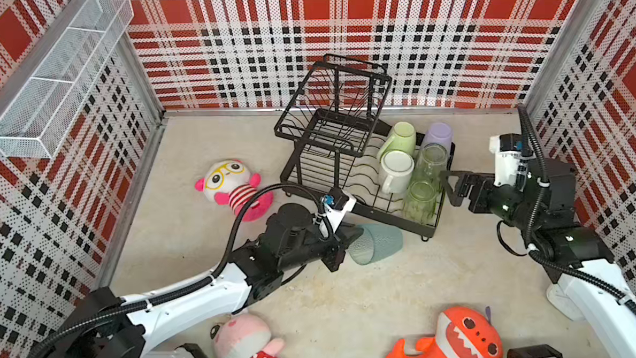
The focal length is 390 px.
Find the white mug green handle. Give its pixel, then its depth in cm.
(403, 137), 101.1 cm
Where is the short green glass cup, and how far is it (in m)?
(422, 212), 0.935 m
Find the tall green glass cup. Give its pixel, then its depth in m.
(427, 180), 0.926 m
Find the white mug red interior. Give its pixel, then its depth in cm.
(397, 167), 96.6 cm
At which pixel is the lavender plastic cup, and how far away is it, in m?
(438, 132), 0.979 m
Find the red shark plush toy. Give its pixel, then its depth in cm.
(466, 342), 72.9 cm
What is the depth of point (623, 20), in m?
0.879
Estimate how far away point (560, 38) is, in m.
1.058
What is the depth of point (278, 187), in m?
0.706
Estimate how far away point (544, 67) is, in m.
1.138
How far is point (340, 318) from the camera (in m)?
0.855
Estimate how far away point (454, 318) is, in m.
0.764
